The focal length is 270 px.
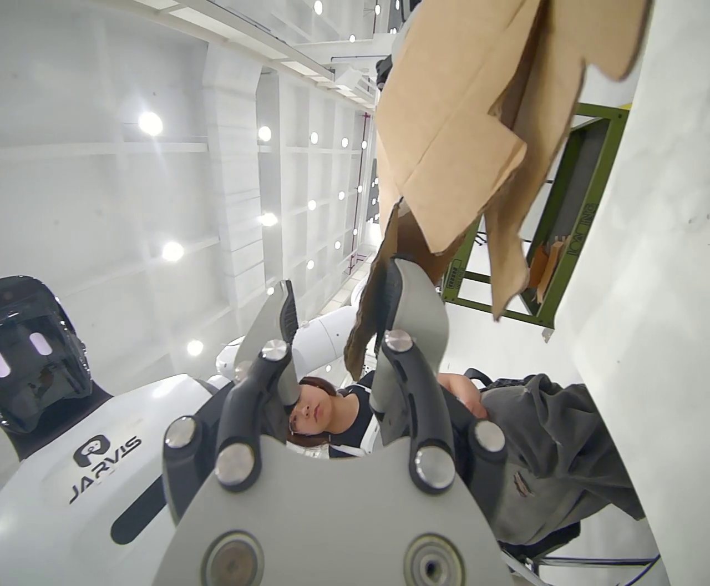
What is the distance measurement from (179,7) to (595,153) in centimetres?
444.7

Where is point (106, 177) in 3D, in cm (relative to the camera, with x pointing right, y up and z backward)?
(-308.7, 141.4, -336.6)

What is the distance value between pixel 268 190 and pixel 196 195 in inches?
52.37

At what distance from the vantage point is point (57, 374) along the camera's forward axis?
348 mm

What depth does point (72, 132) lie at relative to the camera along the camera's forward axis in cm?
296.9

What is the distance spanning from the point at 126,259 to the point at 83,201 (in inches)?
35.49

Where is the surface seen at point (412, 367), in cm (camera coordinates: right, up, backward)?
(2.1, -2.5, -7.8)

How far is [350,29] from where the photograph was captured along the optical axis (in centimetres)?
520.2

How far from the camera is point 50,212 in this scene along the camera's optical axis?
3.007 metres

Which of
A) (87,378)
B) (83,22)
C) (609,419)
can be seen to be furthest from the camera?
(83,22)

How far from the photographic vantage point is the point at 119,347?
3.842 metres

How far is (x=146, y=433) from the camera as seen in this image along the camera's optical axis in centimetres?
26.8

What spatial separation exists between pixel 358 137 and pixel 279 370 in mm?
7724

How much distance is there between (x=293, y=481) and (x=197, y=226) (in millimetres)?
4979

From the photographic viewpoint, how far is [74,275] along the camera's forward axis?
10.986 feet

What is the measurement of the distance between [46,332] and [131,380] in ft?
15.883

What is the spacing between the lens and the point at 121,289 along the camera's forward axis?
3.714 metres

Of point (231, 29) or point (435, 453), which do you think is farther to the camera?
point (231, 29)

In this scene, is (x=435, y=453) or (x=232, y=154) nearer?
(x=435, y=453)

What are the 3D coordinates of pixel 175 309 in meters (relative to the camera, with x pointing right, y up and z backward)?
(-2.671, -0.423, -4.266)

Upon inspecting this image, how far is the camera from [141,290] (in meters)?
3.913

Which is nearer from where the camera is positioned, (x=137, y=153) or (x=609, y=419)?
(x=609, y=419)

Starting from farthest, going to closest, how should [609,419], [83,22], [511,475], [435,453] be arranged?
[83,22]
[511,475]
[609,419]
[435,453]
